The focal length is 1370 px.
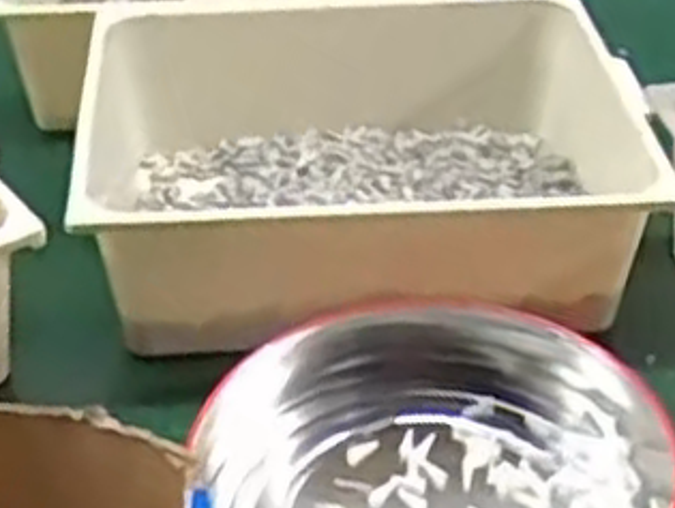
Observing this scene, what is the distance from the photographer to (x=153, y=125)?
1025 millimetres

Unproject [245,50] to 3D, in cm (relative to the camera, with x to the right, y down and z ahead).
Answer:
(-7.0, -15.5, 103.6)

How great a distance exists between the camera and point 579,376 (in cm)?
81.7

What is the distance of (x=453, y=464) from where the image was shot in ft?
2.528

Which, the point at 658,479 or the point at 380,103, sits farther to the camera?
the point at 380,103

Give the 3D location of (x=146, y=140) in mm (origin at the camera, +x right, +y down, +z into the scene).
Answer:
(-142, -85, 1023)

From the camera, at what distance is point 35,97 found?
1.050 metres

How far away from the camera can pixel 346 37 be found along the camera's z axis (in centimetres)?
101.6

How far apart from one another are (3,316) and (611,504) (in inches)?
14.01

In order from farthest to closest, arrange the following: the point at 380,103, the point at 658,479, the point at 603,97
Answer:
the point at 380,103, the point at 603,97, the point at 658,479

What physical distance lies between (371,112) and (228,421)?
1.352 feet

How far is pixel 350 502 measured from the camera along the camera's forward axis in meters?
0.752

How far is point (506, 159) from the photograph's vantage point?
0.979 meters

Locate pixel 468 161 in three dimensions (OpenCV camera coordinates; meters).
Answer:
(0.094, -0.066, 0.982)

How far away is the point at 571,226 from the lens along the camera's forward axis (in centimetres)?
78.4

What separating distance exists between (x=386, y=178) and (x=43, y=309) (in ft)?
0.882

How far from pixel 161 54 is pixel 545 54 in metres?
0.281

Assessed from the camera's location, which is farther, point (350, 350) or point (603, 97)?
point (603, 97)

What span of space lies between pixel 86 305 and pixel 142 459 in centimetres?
37.9

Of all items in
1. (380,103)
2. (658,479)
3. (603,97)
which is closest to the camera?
(658,479)

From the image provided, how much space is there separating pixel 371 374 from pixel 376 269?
6.2 centimetres

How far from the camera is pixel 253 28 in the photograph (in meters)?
1.019
